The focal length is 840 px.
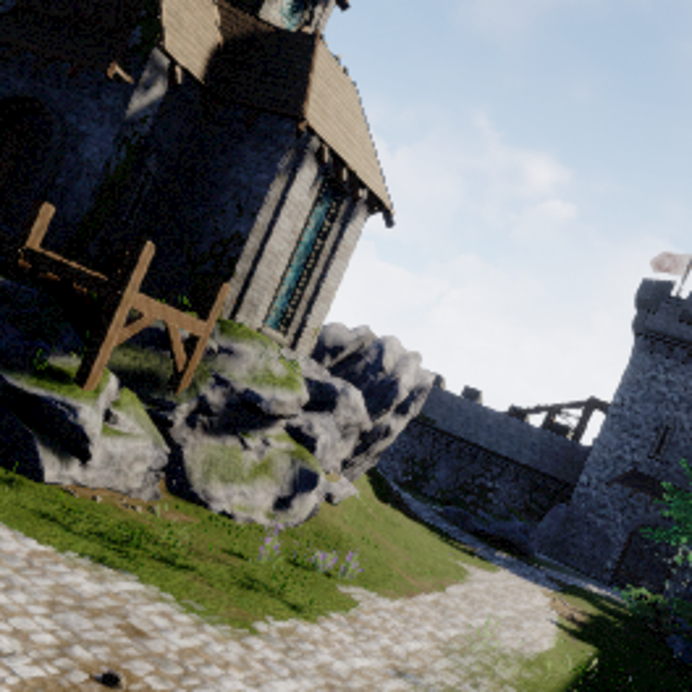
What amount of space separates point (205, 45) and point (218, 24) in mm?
1447

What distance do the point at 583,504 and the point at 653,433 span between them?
563 centimetres

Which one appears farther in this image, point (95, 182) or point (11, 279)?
point (95, 182)

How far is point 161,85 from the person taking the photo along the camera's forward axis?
71.2ft

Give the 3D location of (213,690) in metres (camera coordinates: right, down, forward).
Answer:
(-1.56, 4.02, 9.59)

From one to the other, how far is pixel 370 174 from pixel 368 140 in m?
1.44

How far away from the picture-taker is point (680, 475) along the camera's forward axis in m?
47.2

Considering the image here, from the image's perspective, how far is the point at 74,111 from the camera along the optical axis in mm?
21736

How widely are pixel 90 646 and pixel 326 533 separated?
12584 mm

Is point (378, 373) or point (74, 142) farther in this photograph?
point (378, 373)

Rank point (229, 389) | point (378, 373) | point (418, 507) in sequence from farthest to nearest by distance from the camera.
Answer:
point (418, 507), point (378, 373), point (229, 389)

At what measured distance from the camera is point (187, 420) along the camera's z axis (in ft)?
63.4

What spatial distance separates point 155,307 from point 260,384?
391 centimetres

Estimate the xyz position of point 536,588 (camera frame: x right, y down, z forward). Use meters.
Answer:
(7.07, 9.14, 31.68)

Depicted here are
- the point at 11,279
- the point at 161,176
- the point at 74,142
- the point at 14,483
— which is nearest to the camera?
the point at 14,483

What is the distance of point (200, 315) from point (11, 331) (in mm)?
4335

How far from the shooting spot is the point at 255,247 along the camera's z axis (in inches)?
900

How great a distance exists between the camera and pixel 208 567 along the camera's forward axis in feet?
47.8

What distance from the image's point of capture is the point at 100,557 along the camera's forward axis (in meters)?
12.6

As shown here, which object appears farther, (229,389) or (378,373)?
(378,373)

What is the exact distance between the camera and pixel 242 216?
2268 centimetres

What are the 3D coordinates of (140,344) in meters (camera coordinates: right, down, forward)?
(-4.94, -0.02, 19.76)

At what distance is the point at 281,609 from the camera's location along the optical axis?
1398cm
